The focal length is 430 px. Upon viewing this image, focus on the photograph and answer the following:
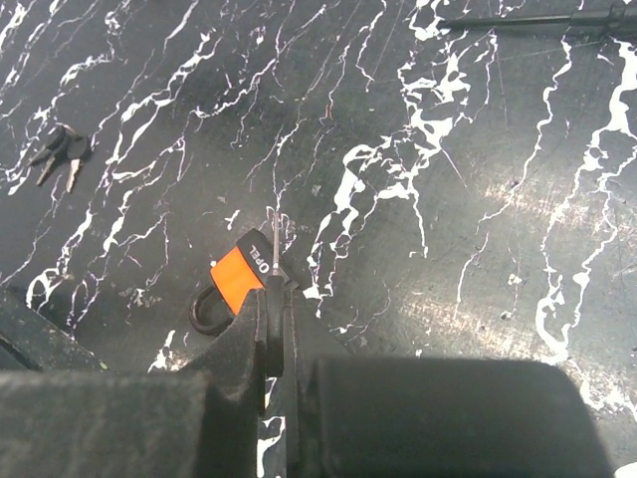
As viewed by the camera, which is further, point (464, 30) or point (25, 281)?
point (25, 281)

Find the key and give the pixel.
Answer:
[275,244]

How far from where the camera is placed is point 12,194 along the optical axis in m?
0.38

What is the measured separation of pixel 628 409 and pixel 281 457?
17.5cm

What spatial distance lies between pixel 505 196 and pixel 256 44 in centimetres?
23.5

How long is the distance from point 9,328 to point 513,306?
0.37m

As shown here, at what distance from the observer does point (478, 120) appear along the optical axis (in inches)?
11.19

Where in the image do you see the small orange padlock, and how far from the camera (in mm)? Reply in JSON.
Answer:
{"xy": [240, 274], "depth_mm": 264}

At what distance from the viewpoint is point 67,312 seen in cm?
31.5

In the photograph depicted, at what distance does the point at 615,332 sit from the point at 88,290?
338 mm

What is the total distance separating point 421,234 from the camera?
0.27 metres

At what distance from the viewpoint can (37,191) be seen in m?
0.37

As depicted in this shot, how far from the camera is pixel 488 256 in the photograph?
0.25 m

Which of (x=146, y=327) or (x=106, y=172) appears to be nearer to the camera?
(x=146, y=327)

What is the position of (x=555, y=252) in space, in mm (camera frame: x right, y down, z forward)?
(129, 7, 245)

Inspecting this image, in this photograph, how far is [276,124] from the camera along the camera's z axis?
1.066ft

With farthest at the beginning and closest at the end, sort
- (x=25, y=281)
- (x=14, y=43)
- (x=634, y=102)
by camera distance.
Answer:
(x=14, y=43) > (x=25, y=281) > (x=634, y=102)

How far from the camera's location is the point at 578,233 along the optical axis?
0.806 ft

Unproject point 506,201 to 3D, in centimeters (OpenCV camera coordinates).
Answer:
(10.9, -2.2, 26.1)
